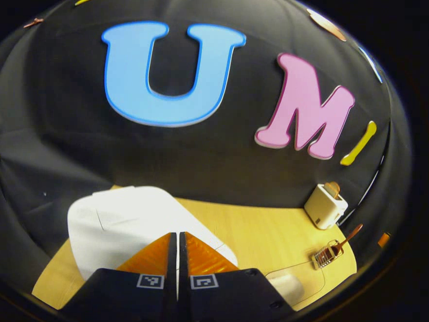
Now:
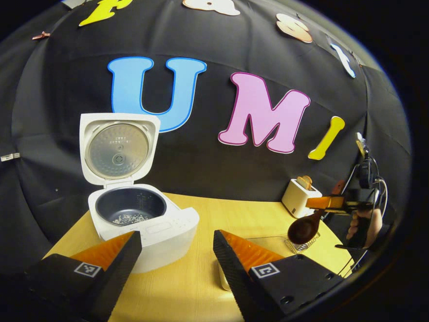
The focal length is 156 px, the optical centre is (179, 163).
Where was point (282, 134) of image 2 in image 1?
[326, 137]
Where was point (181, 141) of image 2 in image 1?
[205, 138]
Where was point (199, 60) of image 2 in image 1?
[235, 30]
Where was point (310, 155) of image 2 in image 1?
[342, 161]
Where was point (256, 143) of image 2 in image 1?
[298, 146]
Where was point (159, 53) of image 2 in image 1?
[178, 19]
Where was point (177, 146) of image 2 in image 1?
[199, 144]
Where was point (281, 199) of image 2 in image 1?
[303, 205]
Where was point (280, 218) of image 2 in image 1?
[304, 228]
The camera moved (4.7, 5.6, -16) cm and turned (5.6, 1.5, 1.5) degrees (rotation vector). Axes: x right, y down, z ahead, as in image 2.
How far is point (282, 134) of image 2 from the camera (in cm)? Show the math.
Match in image 1: (326, 137)
Lens distortion: too large to triangulate
Estimated depth: about 51.7 cm
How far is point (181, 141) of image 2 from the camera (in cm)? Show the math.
Match in image 1: (205, 138)
Lens distortion: too large to triangulate
Estimated depth: about 56.1 cm
